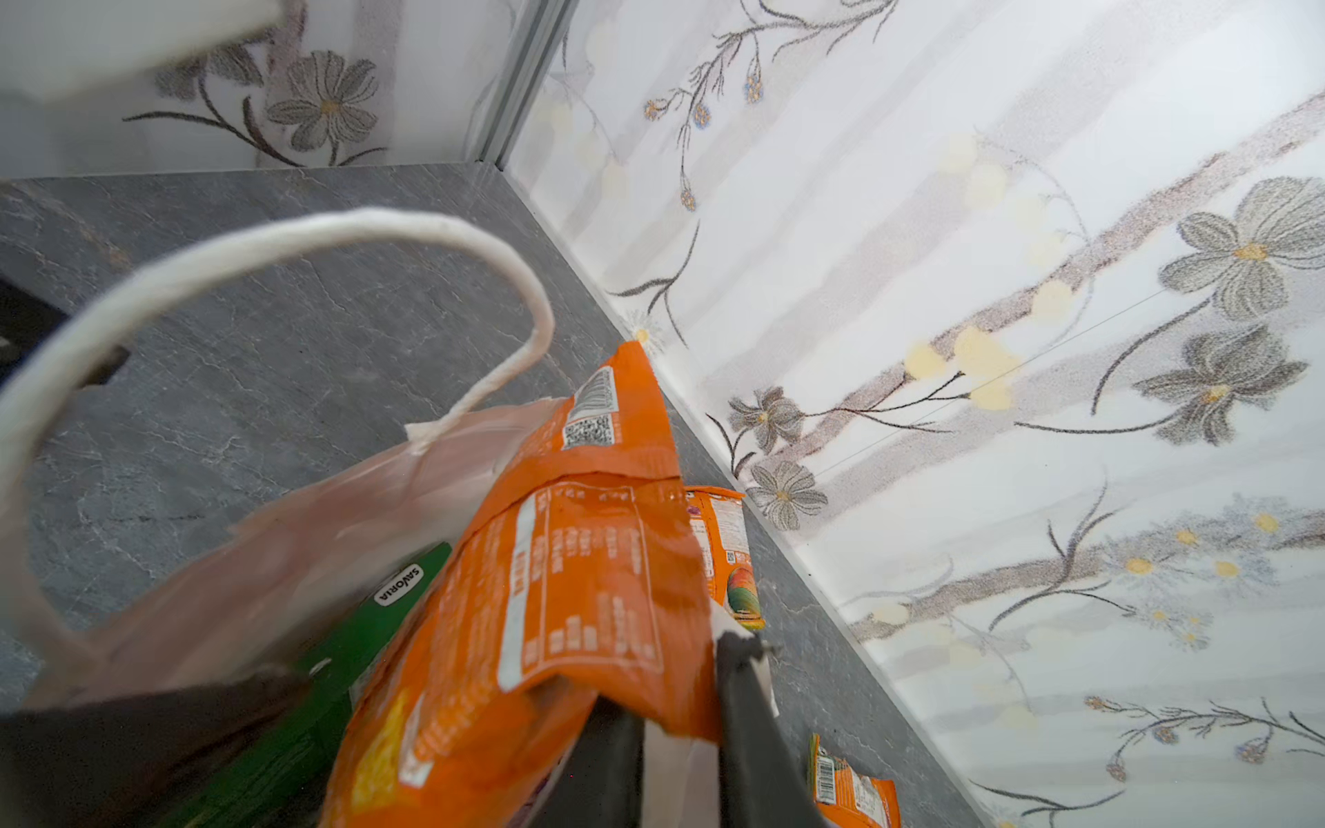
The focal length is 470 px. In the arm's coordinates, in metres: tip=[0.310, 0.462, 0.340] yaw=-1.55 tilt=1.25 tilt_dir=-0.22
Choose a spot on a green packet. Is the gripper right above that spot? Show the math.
Green packet: pixel (292, 754)
Where the gripper would land: (674, 664)
Gap right in the image: about -0.053 m
Gap up in the image: about -0.001 m
Image right, in the arm's axes = (cos(yaw), sin(yaw)) = (cos(-1.55), sin(-1.55)) = (0.021, -1.000)
Image up, in the arm's axes = (-sin(yaw), cos(yaw)) = (1.000, 0.021)
Move = gap right * image right + gap up * image up = -0.053 * (0.021, -1.000) + (-0.001) * (1.000, 0.021) = (-0.002, 0.053) m
Goal = tip + move = (0.310, 0.462) + (-0.002, 0.053) = (0.308, 0.515) m
Length of the move = sqrt((-0.002)^2 + 0.053^2) = 0.053 m
Lined up (within 0.02 m)? 0.053 >= 0.02, so no
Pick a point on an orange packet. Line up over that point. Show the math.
Orange packet: pixel (563, 610)
Where the gripper would land: (674, 664)
Gap right in the image: about -0.029 m
Gap up in the image: about 0.003 m
Image right, in the arm's axes = (cos(yaw), sin(yaw)) = (cos(-1.55), sin(-1.55)) = (0.021, -1.000)
Image up, in the arm's axes = (-sin(yaw), cos(yaw)) = (1.000, 0.021)
Move = gap right * image right + gap up * image up = -0.029 * (0.021, -1.000) + 0.003 * (1.000, 0.021) = (0.002, 0.029) m
Goal = tip + move = (0.310, 0.462) + (0.002, 0.029) = (0.312, 0.491) m
Length of the move = sqrt(0.002^2 + 0.029^2) = 0.029 m
Lined up to begin with (within 0.02 m)? 0.029 >= 0.02, so no
